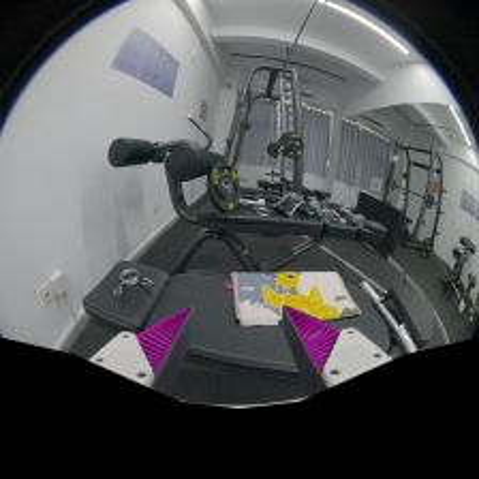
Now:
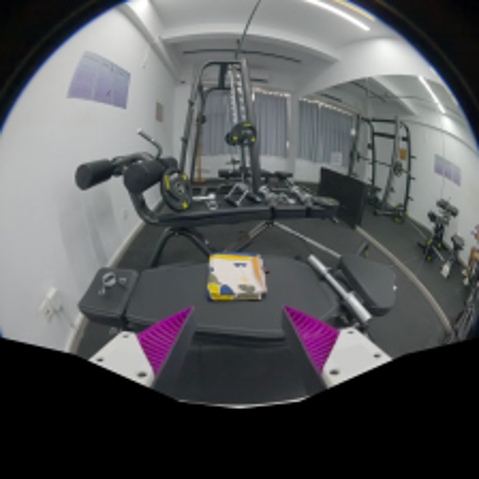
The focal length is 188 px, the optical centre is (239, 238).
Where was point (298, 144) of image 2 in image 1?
[337, 165]
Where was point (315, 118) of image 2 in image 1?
[355, 141]
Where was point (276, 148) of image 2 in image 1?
[315, 167]
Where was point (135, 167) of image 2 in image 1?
[184, 151]
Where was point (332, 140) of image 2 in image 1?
[370, 165]
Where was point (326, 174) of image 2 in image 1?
[364, 199]
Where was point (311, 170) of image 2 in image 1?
[347, 193]
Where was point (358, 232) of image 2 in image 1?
[389, 261]
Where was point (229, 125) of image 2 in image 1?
[273, 135]
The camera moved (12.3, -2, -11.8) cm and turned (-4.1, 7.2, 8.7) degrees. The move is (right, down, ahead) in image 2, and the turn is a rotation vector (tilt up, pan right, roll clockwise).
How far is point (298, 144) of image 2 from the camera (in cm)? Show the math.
Same point in image 1: (337, 165)
Lens distortion: too large to triangulate
Depth by eye ~ 449.8 cm
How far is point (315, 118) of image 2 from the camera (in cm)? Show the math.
Same point in image 1: (355, 141)
Lens distortion: too large to triangulate
Depth by eye ~ 414.6 cm
